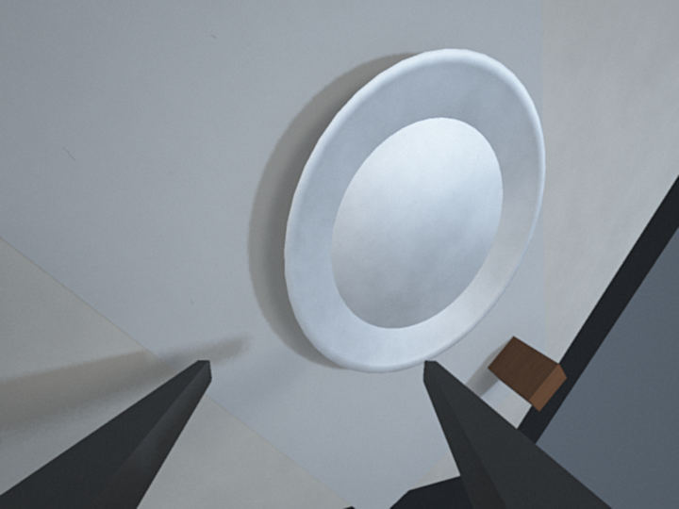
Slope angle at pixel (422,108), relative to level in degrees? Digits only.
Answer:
21
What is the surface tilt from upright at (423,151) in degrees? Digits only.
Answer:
90
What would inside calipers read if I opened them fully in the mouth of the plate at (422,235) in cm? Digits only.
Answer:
22.3
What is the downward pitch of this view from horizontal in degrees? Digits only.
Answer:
56
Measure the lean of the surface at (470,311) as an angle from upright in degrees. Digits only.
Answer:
68
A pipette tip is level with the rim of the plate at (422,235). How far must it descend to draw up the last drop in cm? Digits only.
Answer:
1.2
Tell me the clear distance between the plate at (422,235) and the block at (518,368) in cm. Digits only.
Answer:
11.0
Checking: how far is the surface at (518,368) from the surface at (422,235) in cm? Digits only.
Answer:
23.1
